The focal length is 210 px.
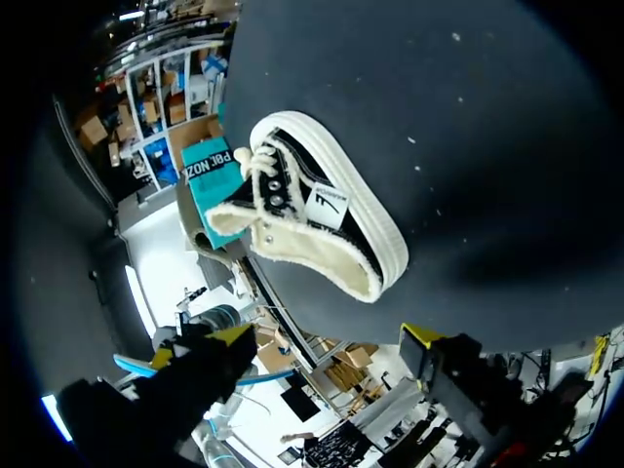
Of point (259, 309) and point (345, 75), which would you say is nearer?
point (345, 75)

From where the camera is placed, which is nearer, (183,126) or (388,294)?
(388,294)

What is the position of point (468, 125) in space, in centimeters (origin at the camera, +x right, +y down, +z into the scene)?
(9.5, -8.2, 9.1)

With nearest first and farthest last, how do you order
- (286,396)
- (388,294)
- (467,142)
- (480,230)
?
(467,142), (480,230), (388,294), (286,396)

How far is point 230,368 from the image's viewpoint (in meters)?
0.07

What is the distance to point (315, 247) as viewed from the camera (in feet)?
0.77

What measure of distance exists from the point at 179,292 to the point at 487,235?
381.5 centimetres

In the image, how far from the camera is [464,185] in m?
0.12

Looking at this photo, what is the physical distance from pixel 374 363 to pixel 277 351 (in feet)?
4.10

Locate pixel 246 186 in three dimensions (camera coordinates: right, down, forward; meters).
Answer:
(-0.077, -0.061, 0.182)

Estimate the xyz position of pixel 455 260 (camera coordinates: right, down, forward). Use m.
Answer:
(0.111, 0.010, 0.148)

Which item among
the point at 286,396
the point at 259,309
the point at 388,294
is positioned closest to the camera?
the point at 388,294

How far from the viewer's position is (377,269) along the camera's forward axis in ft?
0.58

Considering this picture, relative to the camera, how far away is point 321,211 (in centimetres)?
17.4

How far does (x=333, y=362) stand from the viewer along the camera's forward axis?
2.65m

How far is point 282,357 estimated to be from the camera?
1647mm

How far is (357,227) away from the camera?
0.596 ft

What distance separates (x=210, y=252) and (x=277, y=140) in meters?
2.19

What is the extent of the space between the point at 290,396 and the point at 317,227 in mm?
3348

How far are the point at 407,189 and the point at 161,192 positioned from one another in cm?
437.0

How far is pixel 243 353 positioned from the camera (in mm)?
83

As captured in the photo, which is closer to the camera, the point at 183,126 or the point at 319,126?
the point at 319,126

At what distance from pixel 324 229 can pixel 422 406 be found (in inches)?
98.84
